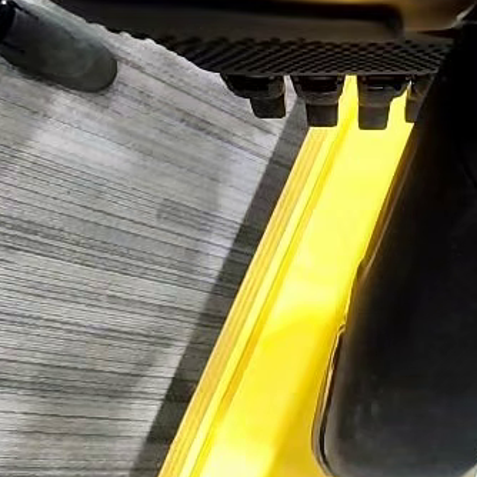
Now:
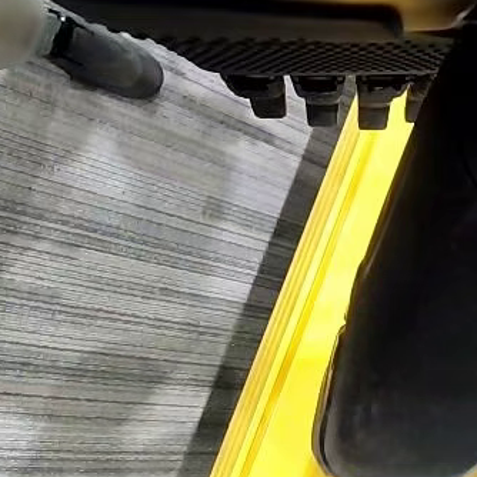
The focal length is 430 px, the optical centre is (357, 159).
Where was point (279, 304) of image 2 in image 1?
[231, 319]
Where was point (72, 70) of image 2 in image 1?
[13, 58]
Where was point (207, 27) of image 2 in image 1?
on the gripper
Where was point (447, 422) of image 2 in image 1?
on the gripper
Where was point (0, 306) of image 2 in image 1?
out of view
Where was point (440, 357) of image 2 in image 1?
on the gripper
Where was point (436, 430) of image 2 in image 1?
on the gripper
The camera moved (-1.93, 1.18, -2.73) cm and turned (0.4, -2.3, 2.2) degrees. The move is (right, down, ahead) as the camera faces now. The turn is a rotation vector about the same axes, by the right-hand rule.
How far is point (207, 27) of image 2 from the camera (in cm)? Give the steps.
Match in image 1: it moves with the camera, so can't triangulate
Depth ≈ 6.0 cm
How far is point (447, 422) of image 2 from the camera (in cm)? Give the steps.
Match in image 1: it moves with the camera, so can't triangulate
Depth ≈ 7.6 cm
